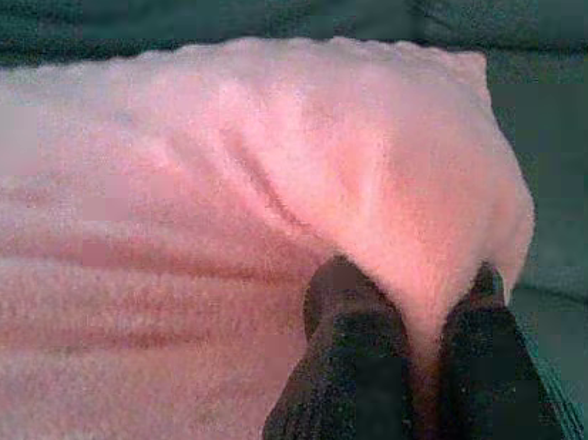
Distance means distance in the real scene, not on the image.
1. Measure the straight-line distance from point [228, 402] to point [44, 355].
3.3 cm.
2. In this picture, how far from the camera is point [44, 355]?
10.2 cm.
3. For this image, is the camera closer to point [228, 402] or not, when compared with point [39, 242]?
Yes.
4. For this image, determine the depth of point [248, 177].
11.2 cm.
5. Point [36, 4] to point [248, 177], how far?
42.1 cm.
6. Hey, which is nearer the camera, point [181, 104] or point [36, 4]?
Point [181, 104].
